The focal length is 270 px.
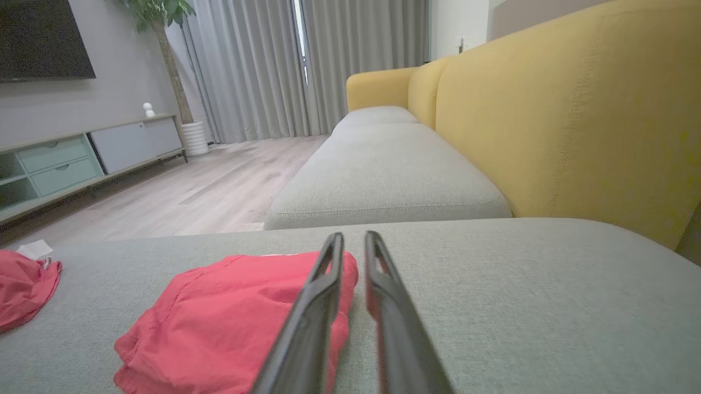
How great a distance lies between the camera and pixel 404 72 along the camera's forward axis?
2495mm

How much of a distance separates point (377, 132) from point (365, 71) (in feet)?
8.076

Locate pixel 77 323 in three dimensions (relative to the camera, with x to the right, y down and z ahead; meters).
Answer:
(-0.290, 0.111, 0.273)

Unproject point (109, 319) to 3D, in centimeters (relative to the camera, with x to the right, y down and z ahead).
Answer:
(-25.3, 10.6, 27.4)

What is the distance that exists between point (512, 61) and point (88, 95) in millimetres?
3054

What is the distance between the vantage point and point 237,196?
1.732 metres

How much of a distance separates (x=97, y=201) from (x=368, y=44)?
308.7 cm

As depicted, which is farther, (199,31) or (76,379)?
(199,31)

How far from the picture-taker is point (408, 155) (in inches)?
32.45

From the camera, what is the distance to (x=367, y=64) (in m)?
3.223

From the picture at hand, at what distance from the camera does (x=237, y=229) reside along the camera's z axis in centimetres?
131.3

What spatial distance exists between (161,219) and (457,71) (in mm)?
1684

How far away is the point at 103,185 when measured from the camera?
2.379 metres

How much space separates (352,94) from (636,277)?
2.685 metres

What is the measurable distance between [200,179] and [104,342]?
2.230m

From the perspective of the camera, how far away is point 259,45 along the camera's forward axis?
324.1 cm

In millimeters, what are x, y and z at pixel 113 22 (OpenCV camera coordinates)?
(-2196, -1814, 2347)

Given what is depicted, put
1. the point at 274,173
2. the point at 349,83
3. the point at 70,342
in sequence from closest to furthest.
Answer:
the point at 70,342 → the point at 274,173 → the point at 349,83

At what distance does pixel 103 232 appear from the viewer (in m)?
1.432

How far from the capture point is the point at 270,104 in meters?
3.534

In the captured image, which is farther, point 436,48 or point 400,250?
point 436,48

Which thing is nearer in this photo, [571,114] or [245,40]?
[571,114]

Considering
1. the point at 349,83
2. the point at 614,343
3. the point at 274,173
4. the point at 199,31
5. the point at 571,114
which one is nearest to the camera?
the point at 614,343
